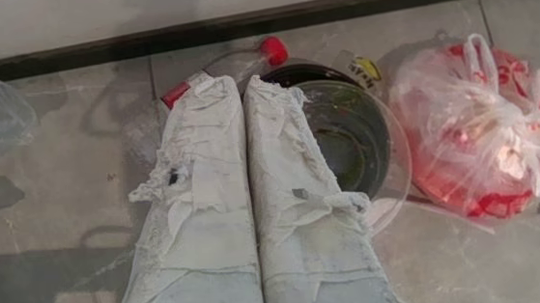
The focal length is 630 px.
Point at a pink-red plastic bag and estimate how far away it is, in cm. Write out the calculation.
Location: (493, 138)
Edges: (472, 33), (528, 208)
Span in the image = √((528 − 472)² + (208 − 33)²) = 184 px
True span ≈ 18.8 cm
Distance from the camera = focal length × true span / span in the image = 630 × 18.8 / 184 = 64.4 cm
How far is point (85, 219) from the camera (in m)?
0.718
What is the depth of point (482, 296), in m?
0.668
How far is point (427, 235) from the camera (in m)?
0.686
